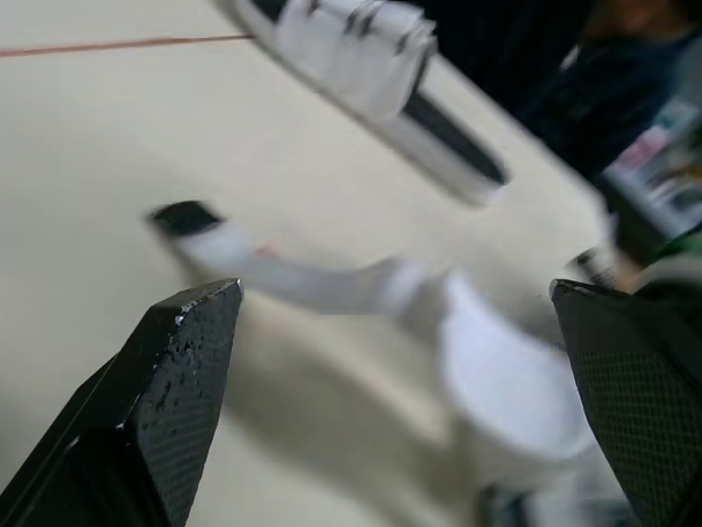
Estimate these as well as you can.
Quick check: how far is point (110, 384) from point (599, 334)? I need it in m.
0.082

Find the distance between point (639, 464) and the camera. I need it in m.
0.071

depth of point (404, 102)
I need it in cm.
34.0

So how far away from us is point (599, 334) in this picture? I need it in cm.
8.3

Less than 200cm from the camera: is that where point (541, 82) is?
yes

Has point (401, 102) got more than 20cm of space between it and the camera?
yes

